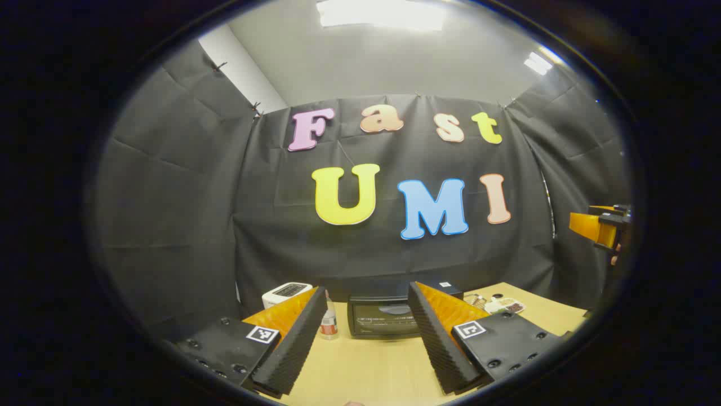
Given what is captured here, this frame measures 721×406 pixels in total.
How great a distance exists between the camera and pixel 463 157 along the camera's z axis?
887mm

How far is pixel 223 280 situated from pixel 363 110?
1.39 meters

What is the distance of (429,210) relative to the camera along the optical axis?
842 millimetres

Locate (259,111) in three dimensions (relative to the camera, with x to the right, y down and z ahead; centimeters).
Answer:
(-89.5, -95.1, 119.6)

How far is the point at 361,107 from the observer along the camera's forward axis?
1025 mm

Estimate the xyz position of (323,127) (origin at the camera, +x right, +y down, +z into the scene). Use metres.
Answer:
(-0.235, -0.559, 1.007)

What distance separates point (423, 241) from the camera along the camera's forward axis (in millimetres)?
816

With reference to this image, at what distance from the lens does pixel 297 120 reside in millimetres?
1053

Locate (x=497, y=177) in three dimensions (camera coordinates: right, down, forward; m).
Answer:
(0.819, -0.197, 0.838)

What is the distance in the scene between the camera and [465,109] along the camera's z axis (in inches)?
37.66

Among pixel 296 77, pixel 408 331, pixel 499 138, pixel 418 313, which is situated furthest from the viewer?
pixel 296 77

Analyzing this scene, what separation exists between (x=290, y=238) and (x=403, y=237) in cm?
56.5

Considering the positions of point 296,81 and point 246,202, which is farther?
point 296,81

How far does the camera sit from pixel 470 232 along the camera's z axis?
2.621 feet

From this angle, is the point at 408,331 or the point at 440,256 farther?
the point at 440,256

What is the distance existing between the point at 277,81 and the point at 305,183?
90.98 inches

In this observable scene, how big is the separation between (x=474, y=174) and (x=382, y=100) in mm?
800

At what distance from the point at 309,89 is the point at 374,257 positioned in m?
2.65

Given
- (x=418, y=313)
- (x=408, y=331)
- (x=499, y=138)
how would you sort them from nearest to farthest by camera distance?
1. (x=418, y=313)
2. (x=408, y=331)
3. (x=499, y=138)

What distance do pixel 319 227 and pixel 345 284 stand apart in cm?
34.7

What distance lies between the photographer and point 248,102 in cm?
101.1

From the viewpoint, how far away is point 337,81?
1.89 m

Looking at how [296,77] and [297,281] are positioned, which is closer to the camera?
[297,281]
